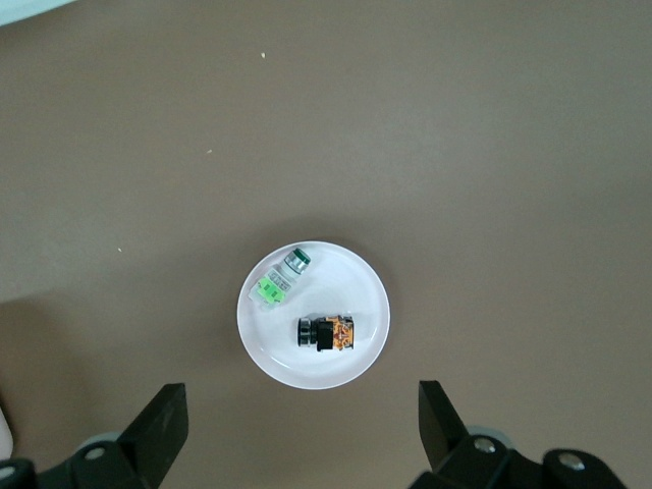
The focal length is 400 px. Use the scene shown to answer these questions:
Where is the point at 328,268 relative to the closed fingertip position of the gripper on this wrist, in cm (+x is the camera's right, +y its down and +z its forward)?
(1.1, -3.2, 31.8)

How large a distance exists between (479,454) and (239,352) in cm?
43.8

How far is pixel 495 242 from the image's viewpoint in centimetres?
47.6

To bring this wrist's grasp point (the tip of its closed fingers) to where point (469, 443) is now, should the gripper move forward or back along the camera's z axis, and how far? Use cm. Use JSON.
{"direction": "back", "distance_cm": 5.8}

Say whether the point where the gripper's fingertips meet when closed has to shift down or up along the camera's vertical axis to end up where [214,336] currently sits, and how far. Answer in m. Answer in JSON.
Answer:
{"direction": "down", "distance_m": 0.055}

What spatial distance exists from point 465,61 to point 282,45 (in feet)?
0.694

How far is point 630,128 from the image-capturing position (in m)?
0.455

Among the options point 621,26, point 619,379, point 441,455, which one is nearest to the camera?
point 441,455

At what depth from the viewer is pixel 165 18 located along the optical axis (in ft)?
1.492

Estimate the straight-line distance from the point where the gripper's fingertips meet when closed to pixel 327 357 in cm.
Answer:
34.4

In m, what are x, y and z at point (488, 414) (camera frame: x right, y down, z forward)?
(0.206, 0.216, 0.503)

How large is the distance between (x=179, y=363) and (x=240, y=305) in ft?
0.392

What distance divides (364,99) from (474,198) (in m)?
0.175

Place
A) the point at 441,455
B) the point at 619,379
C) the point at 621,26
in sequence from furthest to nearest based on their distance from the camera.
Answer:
the point at 619,379 > the point at 621,26 > the point at 441,455

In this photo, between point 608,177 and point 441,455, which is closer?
point 441,455

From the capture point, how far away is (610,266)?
47.5cm

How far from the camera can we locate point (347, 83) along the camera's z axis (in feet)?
1.503

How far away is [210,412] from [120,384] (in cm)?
12.3

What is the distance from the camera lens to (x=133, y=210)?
48.3 centimetres

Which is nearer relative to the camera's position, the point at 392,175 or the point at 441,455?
the point at 441,455

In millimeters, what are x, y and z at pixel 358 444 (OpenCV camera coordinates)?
(39, 260, 513)

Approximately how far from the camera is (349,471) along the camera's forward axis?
517 mm

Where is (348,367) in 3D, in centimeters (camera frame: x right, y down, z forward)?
(2.6, 15.2, 49.3)

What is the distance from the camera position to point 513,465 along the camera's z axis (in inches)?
3.92

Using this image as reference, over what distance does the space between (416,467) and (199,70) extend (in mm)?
567

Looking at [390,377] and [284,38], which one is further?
[390,377]

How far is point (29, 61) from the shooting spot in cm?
46.5
